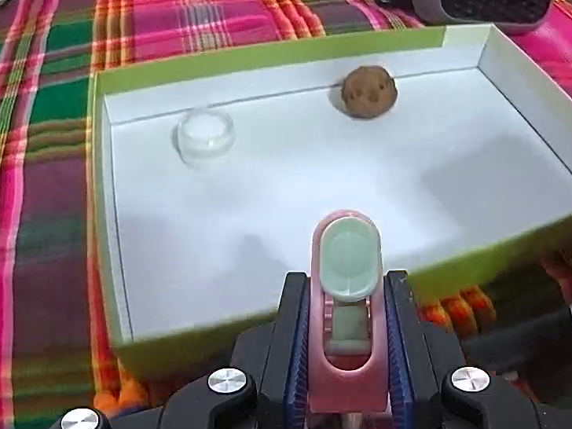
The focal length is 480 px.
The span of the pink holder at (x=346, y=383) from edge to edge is 1.7 centimeters.
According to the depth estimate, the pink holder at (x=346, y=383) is 9.7 centimeters from the camera.
